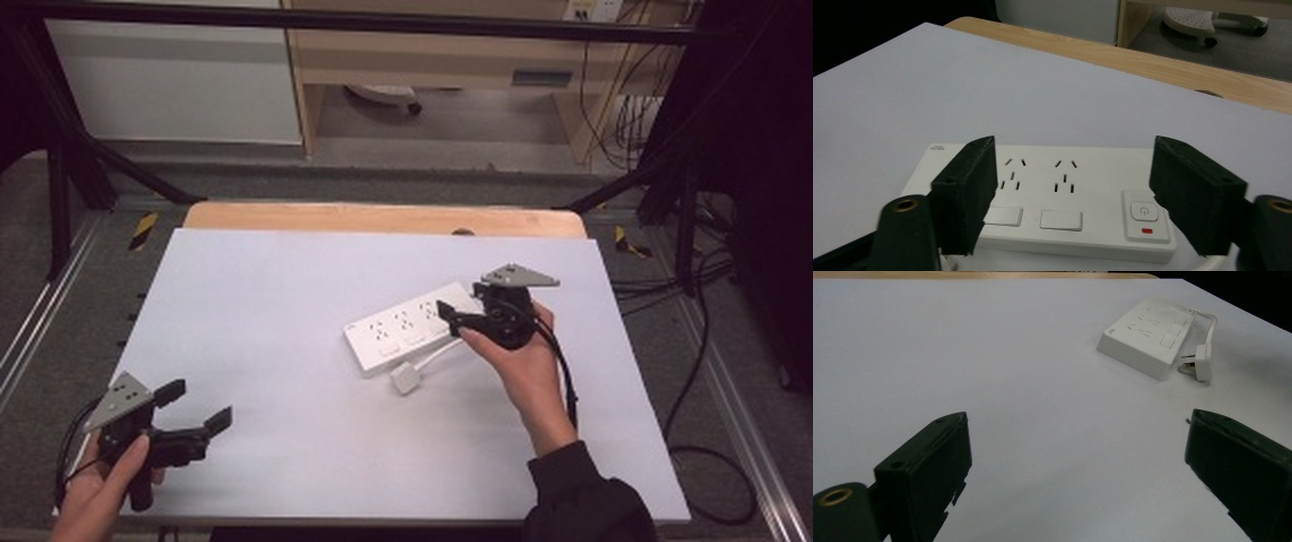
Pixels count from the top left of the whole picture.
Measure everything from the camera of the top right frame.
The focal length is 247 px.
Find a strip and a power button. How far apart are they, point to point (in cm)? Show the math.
Strip: pixel (1061, 198), depth: about 18.6 cm
Power button: pixel (1144, 213), depth: about 17.0 cm
Difference in the image plane: about 5.7 cm
Depth difference = 18.6 - 17.0 = 1.6 cm
Total distance = sqrt(difference in the image plane^2 + depth difference^2) = sqrt(5.7^2 + 1.6^2) = 5.9 cm
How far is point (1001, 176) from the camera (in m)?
0.205
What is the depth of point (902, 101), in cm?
33.4
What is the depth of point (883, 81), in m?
0.376
